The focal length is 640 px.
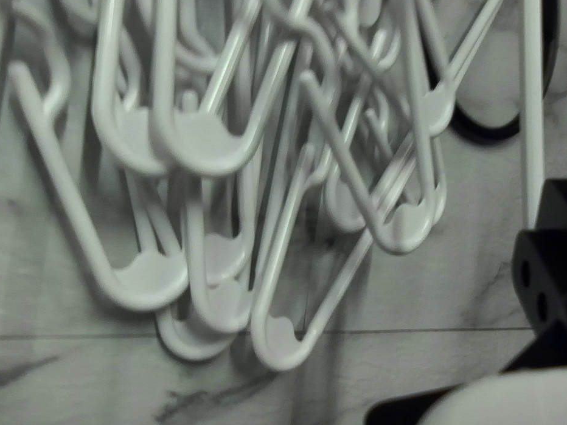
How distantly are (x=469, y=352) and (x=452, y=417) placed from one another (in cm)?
32.6

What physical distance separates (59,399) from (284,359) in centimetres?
9.0

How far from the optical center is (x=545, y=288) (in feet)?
0.414

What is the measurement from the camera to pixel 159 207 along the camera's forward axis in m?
0.237

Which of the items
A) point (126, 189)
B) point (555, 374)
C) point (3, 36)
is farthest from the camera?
point (126, 189)

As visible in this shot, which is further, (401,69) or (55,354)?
(401,69)

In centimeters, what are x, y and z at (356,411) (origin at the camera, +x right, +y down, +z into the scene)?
(3.6, 9.7, 31.0)

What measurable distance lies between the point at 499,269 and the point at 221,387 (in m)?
0.222

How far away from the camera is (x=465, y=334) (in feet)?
1.233

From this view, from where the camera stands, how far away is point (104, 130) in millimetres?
216

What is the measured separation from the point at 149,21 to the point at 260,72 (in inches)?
1.99

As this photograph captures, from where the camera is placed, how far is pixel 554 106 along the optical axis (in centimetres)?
46.7

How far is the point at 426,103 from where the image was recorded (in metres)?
0.336

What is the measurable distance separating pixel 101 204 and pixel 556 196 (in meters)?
0.151

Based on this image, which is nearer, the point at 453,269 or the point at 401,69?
the point at 401,69

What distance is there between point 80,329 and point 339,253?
13.0cm

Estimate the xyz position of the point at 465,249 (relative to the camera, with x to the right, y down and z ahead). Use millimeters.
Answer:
(109, 22, 380)

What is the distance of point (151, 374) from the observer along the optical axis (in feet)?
0.781

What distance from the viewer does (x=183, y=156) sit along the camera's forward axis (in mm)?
225

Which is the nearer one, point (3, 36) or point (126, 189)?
point (3, 36)

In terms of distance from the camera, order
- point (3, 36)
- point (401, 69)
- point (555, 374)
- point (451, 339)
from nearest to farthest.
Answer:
point (555, 374) → point (3, 36) → point (401, 69) → point (451, 339)

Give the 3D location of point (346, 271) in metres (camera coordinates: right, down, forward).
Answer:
(0.030, 0.028, 0.305)

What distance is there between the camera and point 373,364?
1.050ft
